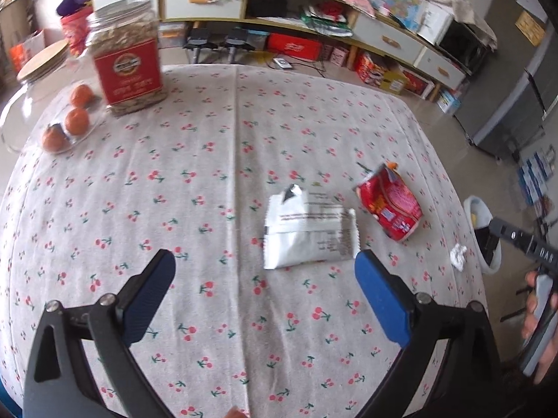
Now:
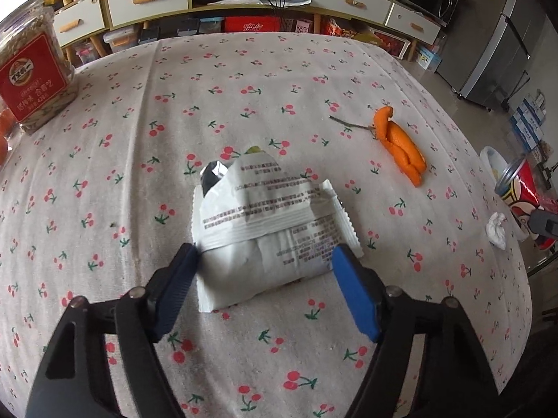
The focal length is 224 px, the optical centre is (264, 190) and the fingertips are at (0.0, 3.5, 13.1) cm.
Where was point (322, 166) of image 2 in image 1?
[347, 194]
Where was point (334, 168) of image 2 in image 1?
[354, 196]
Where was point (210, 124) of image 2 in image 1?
[282, 152]
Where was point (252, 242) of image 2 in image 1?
[307, 233]
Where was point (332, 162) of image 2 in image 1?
[354, 193]
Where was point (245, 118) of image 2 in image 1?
[305, 153]
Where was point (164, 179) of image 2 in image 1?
[255, 184]
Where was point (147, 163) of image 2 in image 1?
[244, 171]
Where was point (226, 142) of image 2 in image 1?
[293, 168]
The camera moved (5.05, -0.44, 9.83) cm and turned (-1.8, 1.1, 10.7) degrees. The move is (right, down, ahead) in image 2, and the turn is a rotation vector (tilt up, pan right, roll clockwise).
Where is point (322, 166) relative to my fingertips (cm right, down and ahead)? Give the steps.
Match in image 1: (347, 194)
Lens distortion: too large to triangulate
Depth ≈ 15.7 cm
Right of the camera = (x - centre x) × depth / focal length = (322 - 264) × 15.7 / 224 = 4.1 cm
Down from the camera = (y - centre y) × depth / focal length = (166 - 190) × 15.7 / 224 = -1.7 cm
From the fingertips = (right, down, depth) - fingertips = (4.1, -1.7, 15.7) - (0.0, 3.5, 13.1) = (4.1, -5.2, 2.6) cm
Is that point where the fingertips would close? no
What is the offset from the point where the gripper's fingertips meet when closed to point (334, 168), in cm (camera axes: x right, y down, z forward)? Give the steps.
Match in image 1: (354, 196)
Lens distortion: too large to triangulate
Depth ≈ 15.7 cm
Right of the camera ≈ 5.1 cm
Down from the camera ≈ -1.6 cm
From the fingertips = (right, down, depth) - fingertips = (5.1, -1.6, 15.7) - (0.0, 3.5, 13.1) = (5.1, -5.1, 2.6) cm
Is that point where the fingertips would close? no
